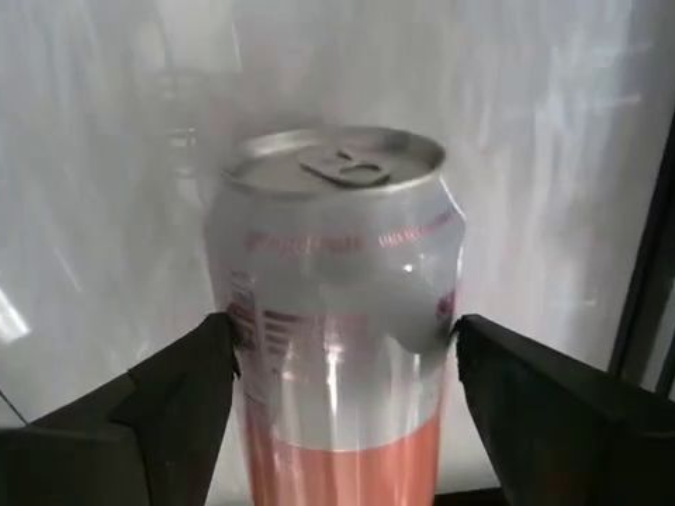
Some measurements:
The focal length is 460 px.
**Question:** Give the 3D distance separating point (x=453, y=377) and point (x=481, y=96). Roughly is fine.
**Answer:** 12 centimetres.

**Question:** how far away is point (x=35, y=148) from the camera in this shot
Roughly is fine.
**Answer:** 14 centimetres.

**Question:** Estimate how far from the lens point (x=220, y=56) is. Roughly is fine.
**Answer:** 13 centimetres.

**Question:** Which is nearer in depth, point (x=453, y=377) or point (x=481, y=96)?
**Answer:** Point (x=481, y=96).

